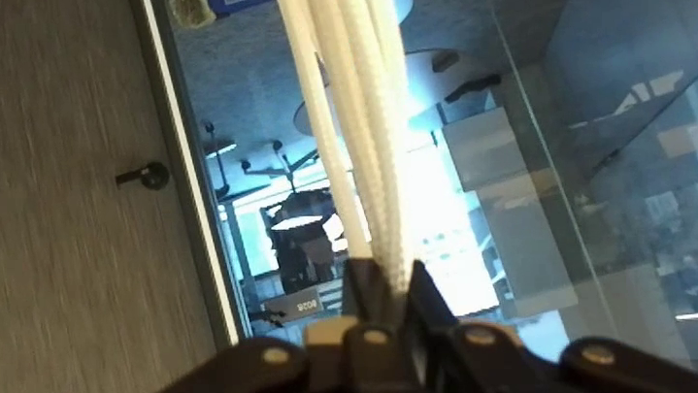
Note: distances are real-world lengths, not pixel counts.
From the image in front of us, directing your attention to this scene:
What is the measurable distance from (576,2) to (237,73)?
1928 mm

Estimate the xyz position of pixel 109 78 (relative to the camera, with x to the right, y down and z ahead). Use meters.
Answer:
(-0.762, -0.378, 2.196)

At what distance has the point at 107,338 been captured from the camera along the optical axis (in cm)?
203.0

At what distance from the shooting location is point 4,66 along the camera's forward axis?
223.9 cm

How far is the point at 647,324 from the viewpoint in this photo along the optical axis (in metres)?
4.556

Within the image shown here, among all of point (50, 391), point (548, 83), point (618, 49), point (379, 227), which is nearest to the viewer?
point (379, 227)

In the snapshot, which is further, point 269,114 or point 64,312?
point 269,114

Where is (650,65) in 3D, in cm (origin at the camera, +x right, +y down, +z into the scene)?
(142.9, -62.7, 364.0)

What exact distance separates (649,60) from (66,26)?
271.8 cm

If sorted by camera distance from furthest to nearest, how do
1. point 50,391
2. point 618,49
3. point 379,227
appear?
point 618,49 > point 50,391 > point 379,227

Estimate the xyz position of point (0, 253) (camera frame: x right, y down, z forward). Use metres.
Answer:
(-1.091, 0.179, 2.115)

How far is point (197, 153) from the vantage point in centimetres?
212.4

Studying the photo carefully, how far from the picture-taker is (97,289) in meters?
2.062

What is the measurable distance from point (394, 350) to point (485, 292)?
16.186 ft

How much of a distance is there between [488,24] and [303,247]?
5.727ft

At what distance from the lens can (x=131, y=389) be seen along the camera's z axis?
1.991m

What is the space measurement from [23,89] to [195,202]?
28.68 inches

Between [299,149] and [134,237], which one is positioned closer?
[134,237]

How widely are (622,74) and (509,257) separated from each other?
146.4 cm

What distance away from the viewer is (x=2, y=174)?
2.166 meters

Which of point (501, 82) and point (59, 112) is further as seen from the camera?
point (501, 82)

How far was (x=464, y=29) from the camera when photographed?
163.79 inches

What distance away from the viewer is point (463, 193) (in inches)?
199.06
